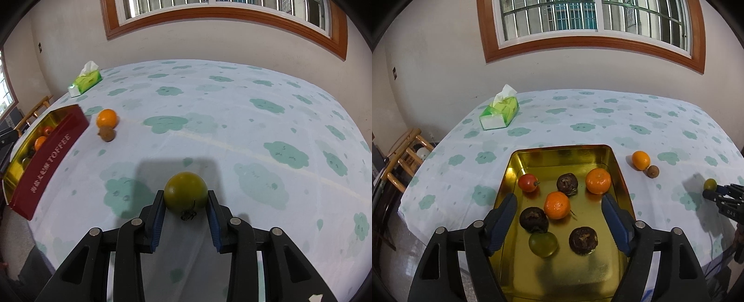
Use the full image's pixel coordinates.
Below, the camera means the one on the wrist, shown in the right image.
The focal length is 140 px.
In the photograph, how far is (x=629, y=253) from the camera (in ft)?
0.197

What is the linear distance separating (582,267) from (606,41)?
0.914 metres

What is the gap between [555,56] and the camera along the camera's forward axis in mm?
681

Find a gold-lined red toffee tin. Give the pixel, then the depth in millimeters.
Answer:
[563, 152], 249 millimeters

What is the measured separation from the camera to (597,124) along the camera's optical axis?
379mm

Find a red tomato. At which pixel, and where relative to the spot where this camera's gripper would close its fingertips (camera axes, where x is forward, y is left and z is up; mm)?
[528,183], offset (94, 49, -7)

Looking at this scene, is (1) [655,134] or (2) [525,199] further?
(1) [655,134]

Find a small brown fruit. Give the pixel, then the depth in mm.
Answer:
(652, 171), 221 mm

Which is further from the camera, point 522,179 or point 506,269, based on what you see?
point 522,179

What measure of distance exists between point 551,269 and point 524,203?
0.380 feet

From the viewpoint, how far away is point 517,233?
185 millimetres

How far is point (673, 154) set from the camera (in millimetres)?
267

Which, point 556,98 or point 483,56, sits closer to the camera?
point 556,98

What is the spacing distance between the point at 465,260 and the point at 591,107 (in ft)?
1.732

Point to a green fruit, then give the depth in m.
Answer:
[543, 244], 0.148 m

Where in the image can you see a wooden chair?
[402,153]

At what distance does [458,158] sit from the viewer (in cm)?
32.7

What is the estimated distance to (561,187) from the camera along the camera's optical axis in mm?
222

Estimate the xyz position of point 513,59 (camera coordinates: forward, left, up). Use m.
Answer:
(0.708, 0.287, 0.618)

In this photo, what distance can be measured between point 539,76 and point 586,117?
56.7 cm

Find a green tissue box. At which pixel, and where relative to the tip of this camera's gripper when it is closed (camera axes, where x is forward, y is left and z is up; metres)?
[500,114], offset (0.256, 0.174, 0.163)

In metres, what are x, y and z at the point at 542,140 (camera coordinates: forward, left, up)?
(0.344, 0.039, 0.041)

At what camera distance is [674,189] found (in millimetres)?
204
